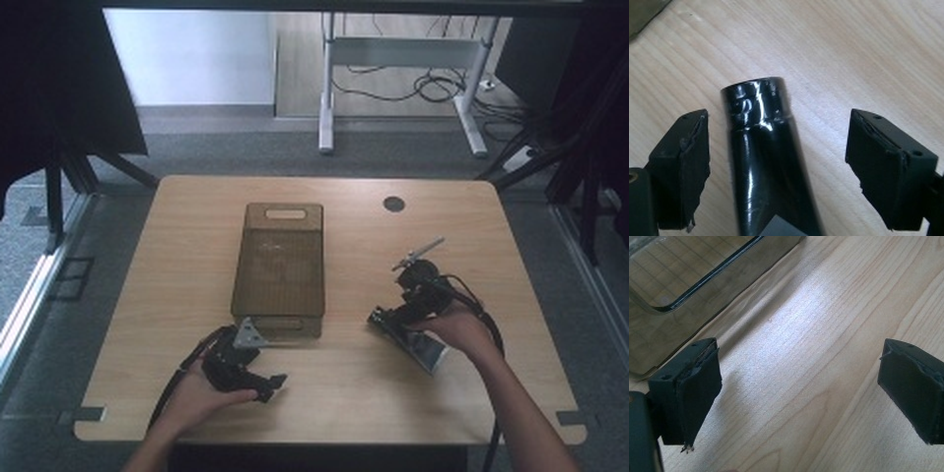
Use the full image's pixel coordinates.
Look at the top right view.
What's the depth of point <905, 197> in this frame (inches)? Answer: 3 inches
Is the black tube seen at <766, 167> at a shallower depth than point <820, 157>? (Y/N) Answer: Y
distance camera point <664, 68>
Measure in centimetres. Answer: 17 centimetres
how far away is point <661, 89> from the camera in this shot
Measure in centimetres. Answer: 17 centimetres
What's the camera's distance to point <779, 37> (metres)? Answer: 0.18 metres
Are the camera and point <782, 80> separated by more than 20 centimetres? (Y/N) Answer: N
